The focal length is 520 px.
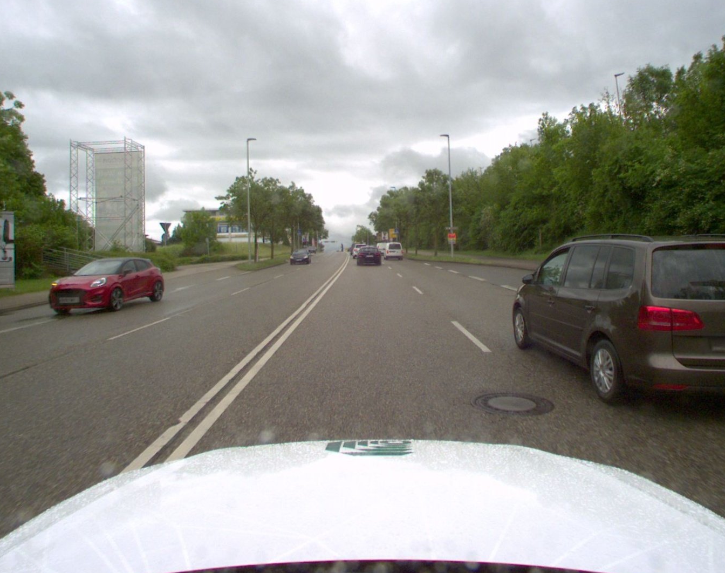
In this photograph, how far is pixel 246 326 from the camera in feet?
33.3

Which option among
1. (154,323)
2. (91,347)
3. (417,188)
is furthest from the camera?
(417,188)

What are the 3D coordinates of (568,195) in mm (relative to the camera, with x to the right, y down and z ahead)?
(14130, -6231, 35464)

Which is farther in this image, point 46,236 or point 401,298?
point 46,236

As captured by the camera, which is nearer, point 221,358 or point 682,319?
point 682,319

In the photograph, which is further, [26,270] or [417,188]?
[417,188]

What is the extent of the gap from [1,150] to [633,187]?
78.7 feet

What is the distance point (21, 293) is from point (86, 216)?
2045 centimetres

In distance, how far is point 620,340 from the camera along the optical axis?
16.0ft

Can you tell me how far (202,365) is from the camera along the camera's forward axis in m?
7.02

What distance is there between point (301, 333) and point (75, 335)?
15.5ft

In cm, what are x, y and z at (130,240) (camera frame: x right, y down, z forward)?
(-1843, -366, 4147)

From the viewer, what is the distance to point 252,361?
698 centimetres

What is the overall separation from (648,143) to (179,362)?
2213cm

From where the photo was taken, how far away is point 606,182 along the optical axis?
81.4ft

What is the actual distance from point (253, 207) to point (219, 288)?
2629cm

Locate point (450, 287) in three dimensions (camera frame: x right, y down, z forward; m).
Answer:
(3.06, 0.00, 18.17)

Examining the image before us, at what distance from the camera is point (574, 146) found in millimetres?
29595

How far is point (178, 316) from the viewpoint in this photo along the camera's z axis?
12405 mm

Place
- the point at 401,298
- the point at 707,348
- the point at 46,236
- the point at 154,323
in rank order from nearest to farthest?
1. the point at 707,348
2. the point at 154,323
3. the point at 401,298
4. the point at 46,236

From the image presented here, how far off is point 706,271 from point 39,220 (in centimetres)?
3768

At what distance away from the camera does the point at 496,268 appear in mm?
28586

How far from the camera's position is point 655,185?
21.4 m
